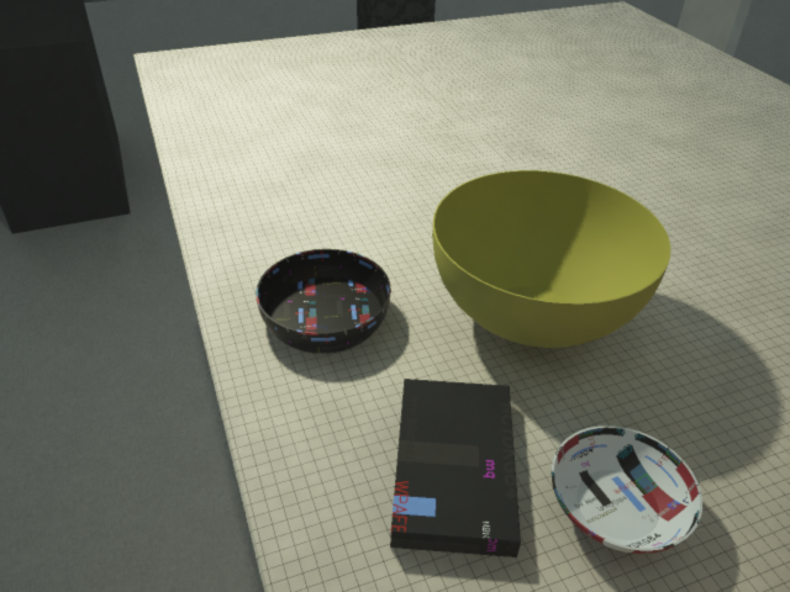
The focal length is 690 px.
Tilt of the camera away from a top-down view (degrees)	50 deg
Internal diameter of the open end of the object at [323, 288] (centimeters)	12.8 cm
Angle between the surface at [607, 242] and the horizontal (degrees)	62 deg
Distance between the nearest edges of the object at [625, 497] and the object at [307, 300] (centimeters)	20.6 cm
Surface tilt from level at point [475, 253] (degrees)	49 deg
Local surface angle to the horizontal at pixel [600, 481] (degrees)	0 deg
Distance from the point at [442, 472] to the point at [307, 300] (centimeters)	25.6 cm
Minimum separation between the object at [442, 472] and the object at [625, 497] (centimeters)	2.6 cm
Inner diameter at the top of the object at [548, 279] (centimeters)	21.3 cm
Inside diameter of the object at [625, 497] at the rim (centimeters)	10.6 cm
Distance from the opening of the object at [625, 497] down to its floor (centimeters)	2.7 cm
